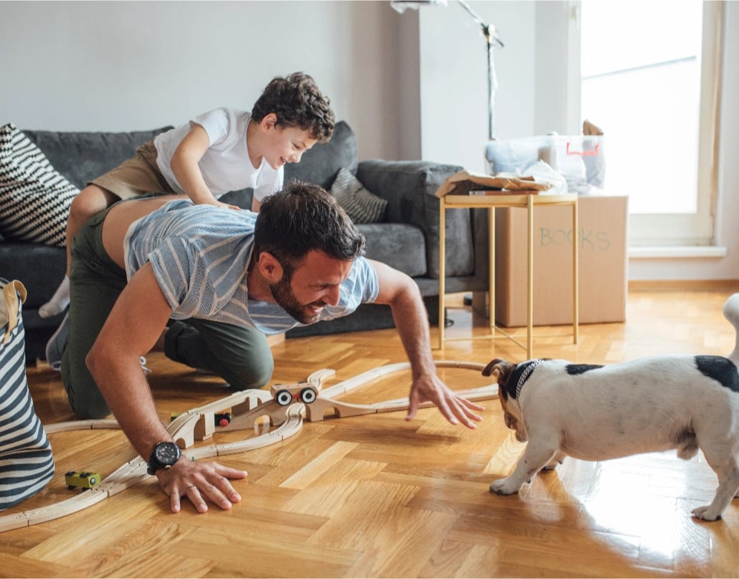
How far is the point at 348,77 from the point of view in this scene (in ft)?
11.9

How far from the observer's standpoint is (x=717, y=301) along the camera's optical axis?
11.1 feet

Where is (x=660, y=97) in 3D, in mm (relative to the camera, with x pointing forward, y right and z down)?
(3766, 1385, -915)

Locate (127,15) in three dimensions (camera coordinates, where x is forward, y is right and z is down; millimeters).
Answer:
(3223, -986, -1117)

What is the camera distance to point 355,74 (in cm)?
366

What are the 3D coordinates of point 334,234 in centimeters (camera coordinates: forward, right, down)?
(125, -6, -9)

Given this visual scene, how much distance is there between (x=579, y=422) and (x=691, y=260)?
280cm

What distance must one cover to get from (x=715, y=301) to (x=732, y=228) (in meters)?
0.53

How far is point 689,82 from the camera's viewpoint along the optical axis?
146 inches

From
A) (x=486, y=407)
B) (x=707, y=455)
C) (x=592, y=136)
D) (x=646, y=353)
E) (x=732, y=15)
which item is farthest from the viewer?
(x=732, y=15)

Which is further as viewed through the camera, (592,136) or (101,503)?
(592,136)

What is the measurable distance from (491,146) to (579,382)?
174 cm

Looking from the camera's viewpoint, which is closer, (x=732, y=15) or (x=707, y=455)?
(x=707, y=455)

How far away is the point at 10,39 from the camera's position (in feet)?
9.95

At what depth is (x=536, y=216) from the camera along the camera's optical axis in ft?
9.12

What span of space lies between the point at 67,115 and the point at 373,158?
137 centimetres

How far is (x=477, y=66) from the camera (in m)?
3.61

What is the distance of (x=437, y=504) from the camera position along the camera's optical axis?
51.4 inches

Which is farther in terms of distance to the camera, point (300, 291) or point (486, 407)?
point (486, 407)

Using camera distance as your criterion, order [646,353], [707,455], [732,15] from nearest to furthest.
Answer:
[707,455]
[646,353]
[732,15]

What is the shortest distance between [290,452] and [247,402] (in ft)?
0.90

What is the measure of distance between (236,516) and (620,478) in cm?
67

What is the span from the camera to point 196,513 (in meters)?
1.29
